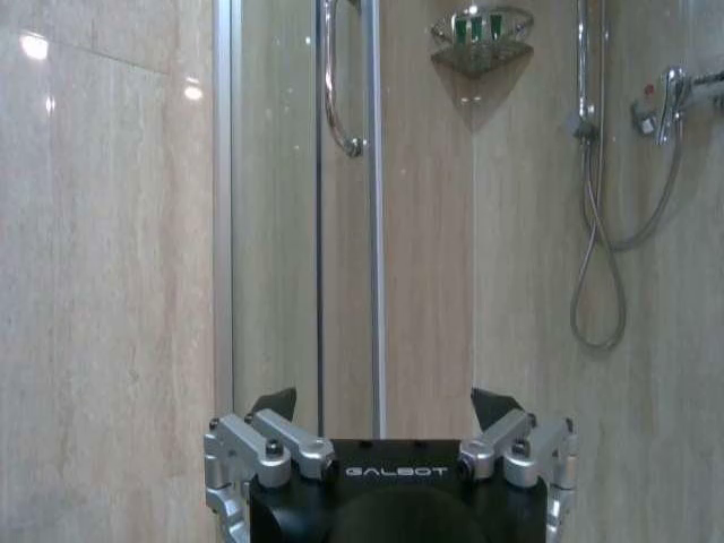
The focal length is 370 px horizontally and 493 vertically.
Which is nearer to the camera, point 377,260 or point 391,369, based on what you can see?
point 377,260

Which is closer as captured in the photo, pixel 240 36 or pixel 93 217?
pixel 93 217

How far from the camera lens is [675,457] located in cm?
84.4

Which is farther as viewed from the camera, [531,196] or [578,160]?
[531,196]

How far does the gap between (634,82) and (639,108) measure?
2.78 inches

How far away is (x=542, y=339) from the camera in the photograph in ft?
3.569

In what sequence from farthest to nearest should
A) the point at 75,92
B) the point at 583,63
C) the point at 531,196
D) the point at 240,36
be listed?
the point at 531,196, the point at 583,63, the point at 240,36, the point at 75,92

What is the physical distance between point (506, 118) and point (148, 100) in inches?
39.06

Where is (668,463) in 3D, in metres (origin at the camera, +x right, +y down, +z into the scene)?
(0.698, 0.328, 0.855)

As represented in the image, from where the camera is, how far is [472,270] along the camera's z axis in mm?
1276

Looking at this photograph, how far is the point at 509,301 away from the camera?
1.171 meters

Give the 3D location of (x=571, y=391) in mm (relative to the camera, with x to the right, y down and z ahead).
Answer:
(568, 242, 1021)

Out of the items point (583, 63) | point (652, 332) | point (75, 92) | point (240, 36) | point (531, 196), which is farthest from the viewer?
point (531, 196)

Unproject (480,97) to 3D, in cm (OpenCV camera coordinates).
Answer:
(38.5, -45.1, 125.5)

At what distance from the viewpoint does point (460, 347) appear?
1.244 m

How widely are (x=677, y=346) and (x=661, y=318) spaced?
0.180 feet

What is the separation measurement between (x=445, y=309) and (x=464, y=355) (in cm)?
15.3

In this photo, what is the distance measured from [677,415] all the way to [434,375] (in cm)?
59.3

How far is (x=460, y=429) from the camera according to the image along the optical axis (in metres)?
1.241

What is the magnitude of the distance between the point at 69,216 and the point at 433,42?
101.1 centimetres

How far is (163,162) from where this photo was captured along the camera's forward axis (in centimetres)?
72.9

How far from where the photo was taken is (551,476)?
16.8cm

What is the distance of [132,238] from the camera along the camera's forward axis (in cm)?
69.7
